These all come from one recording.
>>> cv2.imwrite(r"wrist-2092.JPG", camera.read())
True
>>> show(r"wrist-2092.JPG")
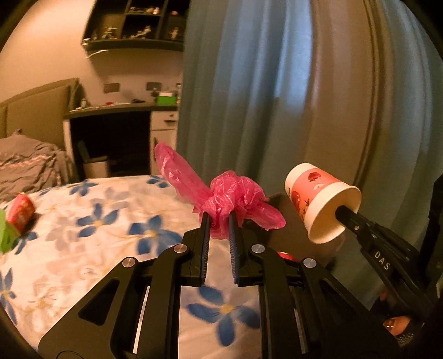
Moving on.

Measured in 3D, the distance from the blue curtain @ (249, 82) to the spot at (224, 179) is 23.8 inches.
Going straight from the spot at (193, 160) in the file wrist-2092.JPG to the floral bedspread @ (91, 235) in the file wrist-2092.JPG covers 35.2 inches.
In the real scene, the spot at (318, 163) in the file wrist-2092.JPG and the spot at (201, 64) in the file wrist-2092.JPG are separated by 34.6 inches, point to point.
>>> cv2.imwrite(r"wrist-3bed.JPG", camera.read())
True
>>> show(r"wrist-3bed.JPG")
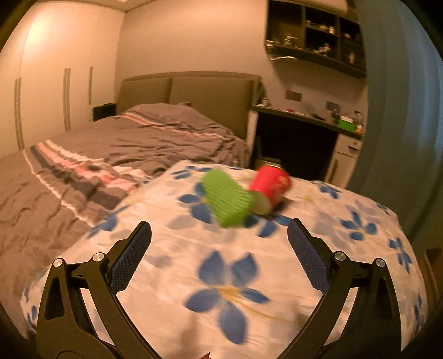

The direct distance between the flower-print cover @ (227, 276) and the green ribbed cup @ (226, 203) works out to 4.6 inches.
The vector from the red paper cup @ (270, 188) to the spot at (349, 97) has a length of 73.2 inches.
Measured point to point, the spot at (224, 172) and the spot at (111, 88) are 110.9 inches apart.
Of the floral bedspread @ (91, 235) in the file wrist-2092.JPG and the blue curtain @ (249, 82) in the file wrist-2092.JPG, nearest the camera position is the floral bedspread.
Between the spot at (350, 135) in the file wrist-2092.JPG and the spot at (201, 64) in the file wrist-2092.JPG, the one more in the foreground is the spot at (350, 135) in the file wrist-2092.JPG.
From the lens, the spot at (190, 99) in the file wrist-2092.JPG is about 40.8 inches away.
